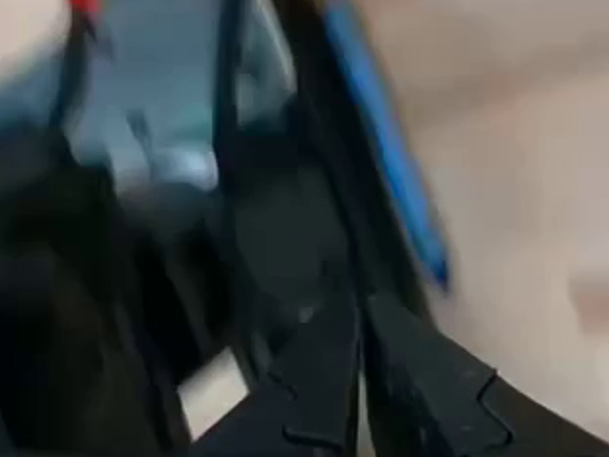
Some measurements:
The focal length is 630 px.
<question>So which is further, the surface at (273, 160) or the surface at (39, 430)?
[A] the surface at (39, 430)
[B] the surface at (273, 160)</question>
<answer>B</answer>
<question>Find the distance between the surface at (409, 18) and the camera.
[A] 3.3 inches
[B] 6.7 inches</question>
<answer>B</answer>
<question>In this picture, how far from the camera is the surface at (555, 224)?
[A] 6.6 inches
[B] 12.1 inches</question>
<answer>A</answer>
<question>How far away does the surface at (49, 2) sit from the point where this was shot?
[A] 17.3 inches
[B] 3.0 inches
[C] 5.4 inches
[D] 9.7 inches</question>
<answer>D</answer>
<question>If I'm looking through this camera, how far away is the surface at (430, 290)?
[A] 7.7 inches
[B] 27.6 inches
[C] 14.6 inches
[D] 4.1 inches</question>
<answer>A</answer>
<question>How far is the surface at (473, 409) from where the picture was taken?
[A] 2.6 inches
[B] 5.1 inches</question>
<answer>A</answer>
